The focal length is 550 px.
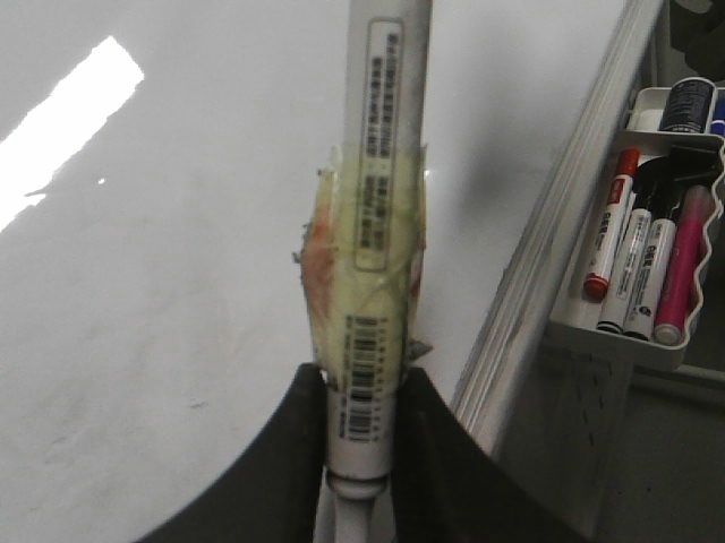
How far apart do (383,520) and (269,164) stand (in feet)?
0.453

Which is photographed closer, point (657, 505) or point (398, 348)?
point (398, 348)

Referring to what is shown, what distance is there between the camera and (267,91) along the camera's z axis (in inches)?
8.62

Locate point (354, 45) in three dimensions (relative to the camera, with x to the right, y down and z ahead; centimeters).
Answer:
(-0.1, -3.0, 8.2)

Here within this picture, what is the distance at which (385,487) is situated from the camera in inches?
3.79

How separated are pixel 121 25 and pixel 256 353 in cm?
13.4

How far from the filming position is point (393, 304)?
0.087 meters

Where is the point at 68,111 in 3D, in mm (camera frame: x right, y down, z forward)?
(-101, -46, 192)

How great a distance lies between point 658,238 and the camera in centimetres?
38.9

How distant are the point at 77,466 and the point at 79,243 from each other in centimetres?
6.6

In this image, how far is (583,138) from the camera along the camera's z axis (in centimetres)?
25.0

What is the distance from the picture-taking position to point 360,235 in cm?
8.5

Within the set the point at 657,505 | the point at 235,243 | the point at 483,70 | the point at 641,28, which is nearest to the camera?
the point at 235,243

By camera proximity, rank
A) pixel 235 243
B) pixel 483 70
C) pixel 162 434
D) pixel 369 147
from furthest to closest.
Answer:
pixel 483 70
pixel 235 243
pixel 162 434
pixel 369 147

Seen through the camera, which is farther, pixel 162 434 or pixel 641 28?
pixel 641 28

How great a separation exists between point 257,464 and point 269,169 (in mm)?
145

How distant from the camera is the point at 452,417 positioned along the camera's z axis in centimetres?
8.6

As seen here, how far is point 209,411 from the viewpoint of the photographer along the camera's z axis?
0.168 meters

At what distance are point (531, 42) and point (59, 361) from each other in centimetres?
24.5

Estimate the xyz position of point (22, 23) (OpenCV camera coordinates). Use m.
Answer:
(-0.120, -0.079, 0.197)

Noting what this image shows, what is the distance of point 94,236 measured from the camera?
0.586 feet

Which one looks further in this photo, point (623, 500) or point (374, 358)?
point (623, 500)
